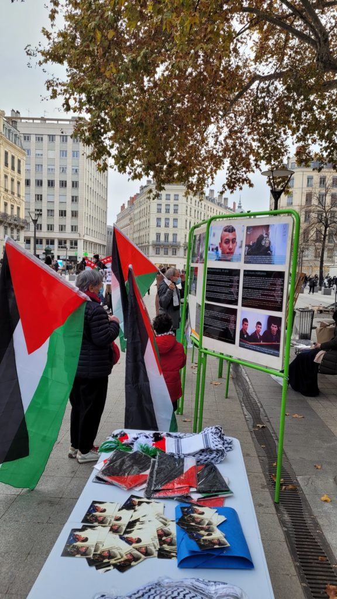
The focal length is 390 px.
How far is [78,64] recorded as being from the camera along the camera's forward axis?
838 cm

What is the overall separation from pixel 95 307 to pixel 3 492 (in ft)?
6.05

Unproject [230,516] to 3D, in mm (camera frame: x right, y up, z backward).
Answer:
(312, -1087, -1957)

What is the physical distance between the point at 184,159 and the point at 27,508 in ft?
31.0

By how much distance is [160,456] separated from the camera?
2.48m

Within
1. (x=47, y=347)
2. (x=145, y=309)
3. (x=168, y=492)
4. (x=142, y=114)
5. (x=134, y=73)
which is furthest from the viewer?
(x=142, y=114)

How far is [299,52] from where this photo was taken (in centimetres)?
1069

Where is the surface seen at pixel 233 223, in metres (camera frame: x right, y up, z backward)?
(0.59, 0.70, -3.60)

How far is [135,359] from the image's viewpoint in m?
3.69

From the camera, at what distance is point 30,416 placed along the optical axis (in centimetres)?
314

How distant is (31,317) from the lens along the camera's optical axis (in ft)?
10.4

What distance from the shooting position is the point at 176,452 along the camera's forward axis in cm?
259

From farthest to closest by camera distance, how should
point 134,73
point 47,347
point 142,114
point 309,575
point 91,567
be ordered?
1. point 142,114
2. point 134,73
3. point 47,347
4. point 309,575
5. point 91,567

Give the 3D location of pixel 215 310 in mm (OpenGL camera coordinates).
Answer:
(470, -114, -3908)

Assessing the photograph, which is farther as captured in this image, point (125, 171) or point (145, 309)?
point (125, 171)

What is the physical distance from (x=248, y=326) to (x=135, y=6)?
5.37 meters

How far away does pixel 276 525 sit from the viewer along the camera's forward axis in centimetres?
315

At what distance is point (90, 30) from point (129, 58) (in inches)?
30.2

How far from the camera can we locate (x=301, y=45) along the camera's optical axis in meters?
10.8

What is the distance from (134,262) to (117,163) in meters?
5.51

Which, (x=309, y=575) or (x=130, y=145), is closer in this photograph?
(x=309, y=575)

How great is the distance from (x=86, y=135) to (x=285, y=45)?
584 centimetres

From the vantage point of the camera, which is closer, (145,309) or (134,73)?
(145,309)
